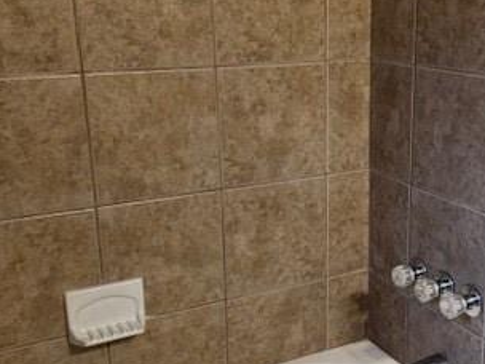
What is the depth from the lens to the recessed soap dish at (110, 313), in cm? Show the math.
Edge pixels: (66, 323), (146, 307)
Actual size across the view ≈ 18.5 cm
Apparent size = √((146 − 66)² + (323 − 307)²) = 82 px
Focal length ≈ 700 px
Depth = focal length × actual size ÷ apparent size = 700 × 18.5 ÷ 82 = 157.9 cm
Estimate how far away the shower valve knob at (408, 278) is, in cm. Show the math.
Edge pixels: (390, 273), (426, 273)
Actual size across the view ≈ 8.7 cm
Apparent size = 426 − 390 = 36 px
Depth = focal length × actual size ÷ apparent size = 700 × 8.7 ÷ 36 = 169.2 cm
